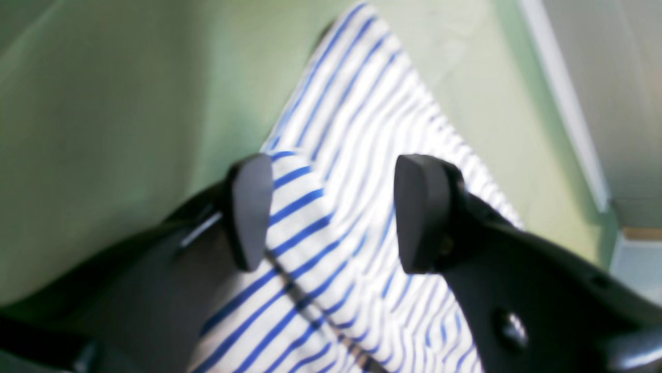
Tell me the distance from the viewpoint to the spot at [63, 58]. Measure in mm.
148 millimeters, roughly.
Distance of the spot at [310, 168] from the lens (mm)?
About 214 millimeters from the camera.
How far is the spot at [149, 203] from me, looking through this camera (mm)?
Roughly 168 millimeters from the viewpoint.
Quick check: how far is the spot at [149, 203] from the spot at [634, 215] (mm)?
Close to 891 millimeters.
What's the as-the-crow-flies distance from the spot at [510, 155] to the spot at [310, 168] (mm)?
Close to 320 millimeters.
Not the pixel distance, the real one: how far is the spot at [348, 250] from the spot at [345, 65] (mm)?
Somewhere around 159 millimeters.
